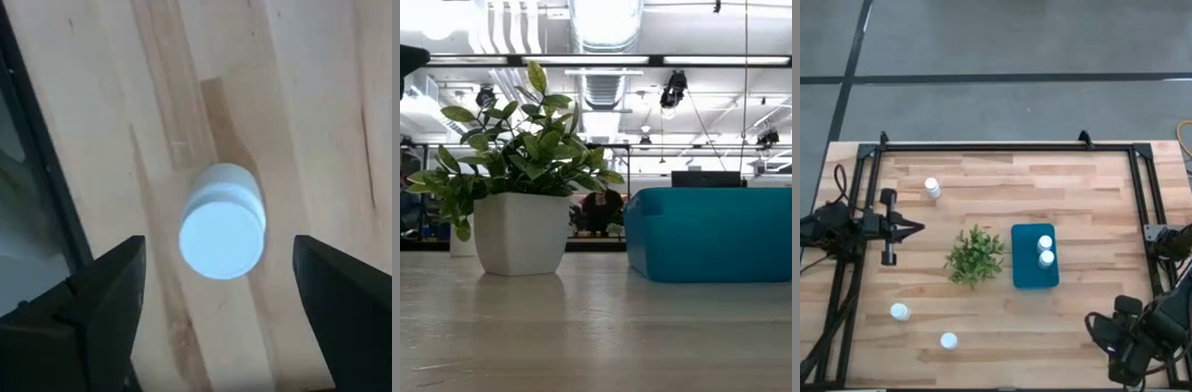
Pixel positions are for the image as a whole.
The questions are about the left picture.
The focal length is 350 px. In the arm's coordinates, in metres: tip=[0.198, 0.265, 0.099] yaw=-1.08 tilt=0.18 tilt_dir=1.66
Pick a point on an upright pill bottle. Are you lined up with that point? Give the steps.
Upright pill bottle: pixel (221, 222)
Where the gripper would land: (236, 213)
Error right in the picture: about -0.006 m
Error up in the picture: about -0.005 m
Picture right, in the arm's axes = (cos(yaw), sin(yaw)) = (cos(-1.08), sin(-1.08)) = (0.471, -0.882)
Picture up, in the arm's axes = (-sin(yaw), cos(yaw)) = (0.882, 0.471)
Move = error right * picture right + error up * picture up = -0.006 * (0.471, -0.882) + (-0.005) * (0.882, 0.471) = (-0.007, 0.003) m
Target = tip + move = (0.198, 0.265) + (-0.007, 0.003) = (0.191, 0.268) m
Distance to move = sqrt((-0.007)^2 + 0.003^2) = 0.008 m
Lined up (within 0.02 m)? 0.008 < 0.02, so yes
